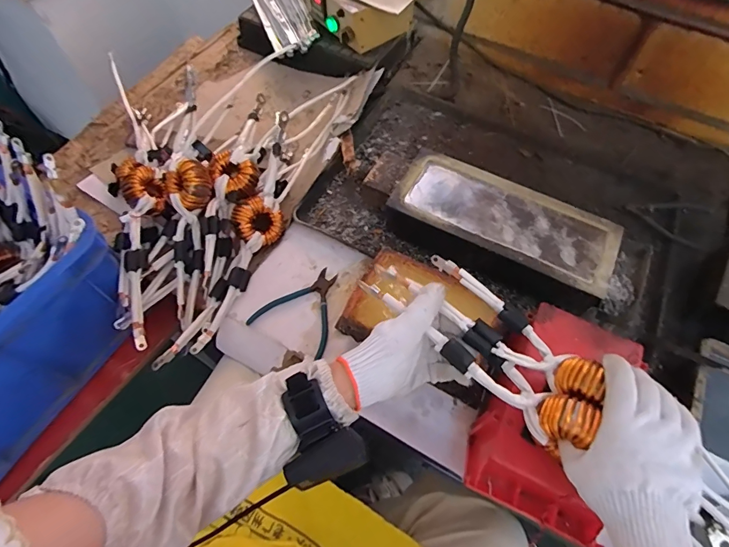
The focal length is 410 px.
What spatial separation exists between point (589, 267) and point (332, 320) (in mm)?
383

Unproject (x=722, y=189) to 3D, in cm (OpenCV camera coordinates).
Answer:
(71.7, -16.8, 77.2)

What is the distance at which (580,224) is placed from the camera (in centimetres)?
60.4

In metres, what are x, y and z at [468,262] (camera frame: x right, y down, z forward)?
(0.165, -0.018, 0.638)

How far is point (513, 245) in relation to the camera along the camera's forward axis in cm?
59.6

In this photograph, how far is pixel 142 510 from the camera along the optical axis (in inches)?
11.83

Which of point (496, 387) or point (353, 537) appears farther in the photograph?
point (353, 537)

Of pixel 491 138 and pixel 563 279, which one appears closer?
pixel 563 279

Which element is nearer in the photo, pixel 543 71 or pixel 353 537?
pixel 353 537

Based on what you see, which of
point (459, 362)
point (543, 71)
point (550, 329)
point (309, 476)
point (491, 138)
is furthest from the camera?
point (543, 71)

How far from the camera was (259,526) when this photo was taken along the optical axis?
55.5 centimetres

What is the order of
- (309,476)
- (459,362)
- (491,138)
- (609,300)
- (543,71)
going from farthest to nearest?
1. (543,71)
2. (491,138)
3. (609,300)
4. (459,362)
5. (309,476)

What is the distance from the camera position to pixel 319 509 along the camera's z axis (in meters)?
0.567

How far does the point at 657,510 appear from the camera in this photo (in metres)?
0.299

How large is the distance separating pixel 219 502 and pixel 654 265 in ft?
2.302

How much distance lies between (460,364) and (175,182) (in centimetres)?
54.1

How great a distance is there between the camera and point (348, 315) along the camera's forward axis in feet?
1.842

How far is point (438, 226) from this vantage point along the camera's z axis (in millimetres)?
613

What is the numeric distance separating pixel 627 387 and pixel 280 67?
35.34 inches

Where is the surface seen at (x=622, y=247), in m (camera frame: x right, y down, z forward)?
(0.399, -0.041, 0.606)

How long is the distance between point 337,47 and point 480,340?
2.445 ft

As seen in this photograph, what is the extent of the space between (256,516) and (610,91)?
3.491 ft

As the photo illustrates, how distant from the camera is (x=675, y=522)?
0.298 meters
